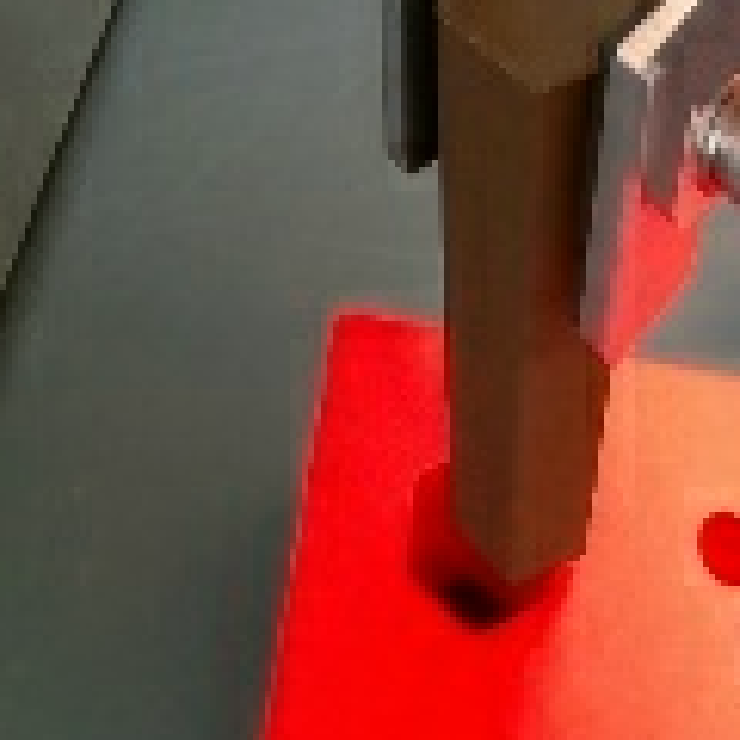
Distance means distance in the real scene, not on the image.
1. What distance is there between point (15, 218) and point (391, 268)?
It comes to 115 millimeters.
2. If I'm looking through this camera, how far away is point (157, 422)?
Somewhere near 285 millimeters.
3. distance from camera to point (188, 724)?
About 245 millimeters.
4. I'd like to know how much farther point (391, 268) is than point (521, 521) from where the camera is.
138 millimeters behind.
